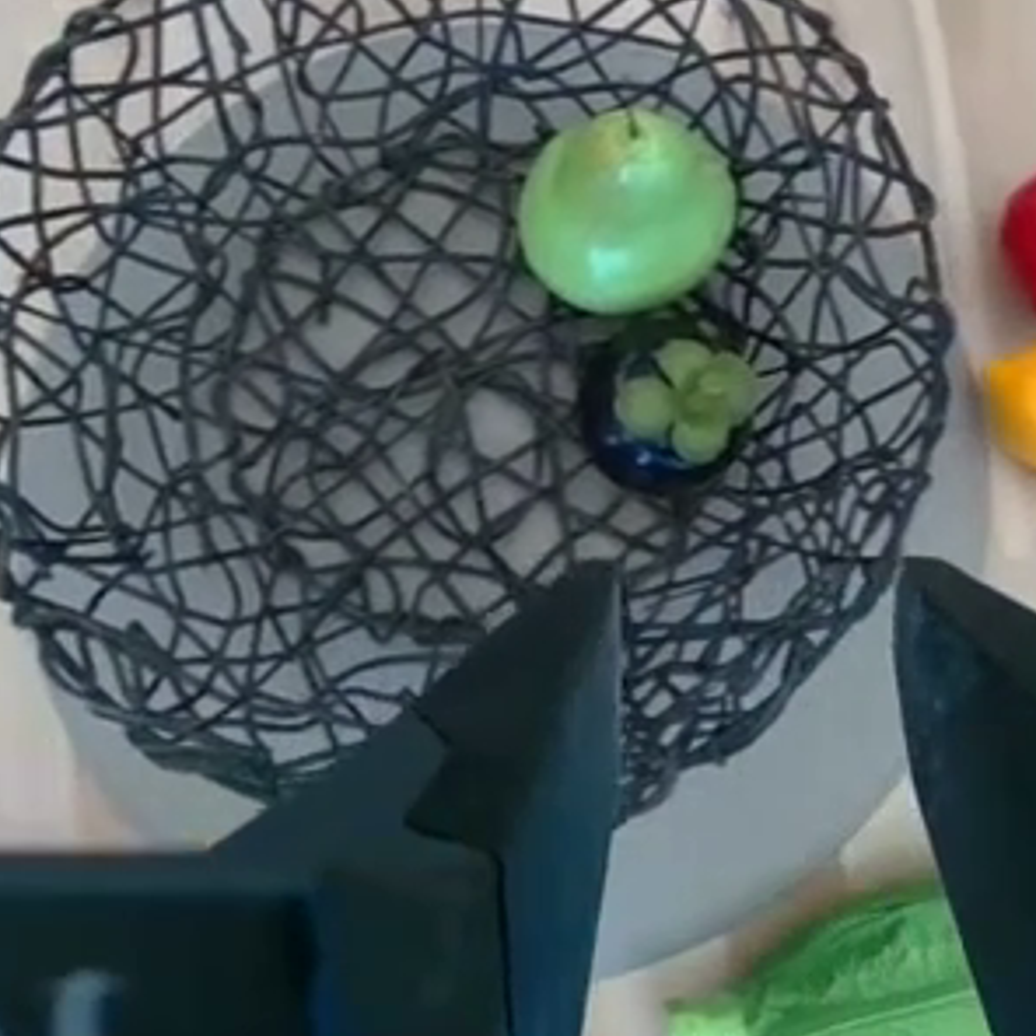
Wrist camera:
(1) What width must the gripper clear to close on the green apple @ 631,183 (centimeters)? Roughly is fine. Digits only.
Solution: 8
